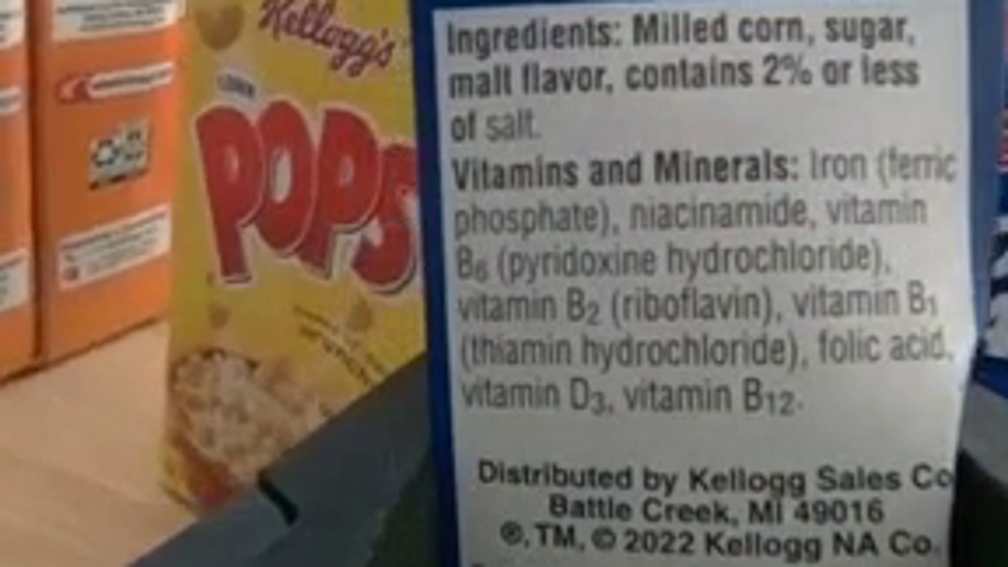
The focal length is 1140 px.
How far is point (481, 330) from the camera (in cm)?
8.2
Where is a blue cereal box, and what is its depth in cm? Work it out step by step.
Pixel: (708, 113)
Edges: (428, 369), (967, 369)
Size in pixels = 967 − 428 = 539 px
Physical size ≈ 3.8 cm
Distance = focal length × physical size / size in pixels = 1140 × 3.8 / 539 = 8.0 cm
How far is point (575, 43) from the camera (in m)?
0.079
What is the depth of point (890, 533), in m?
0.079
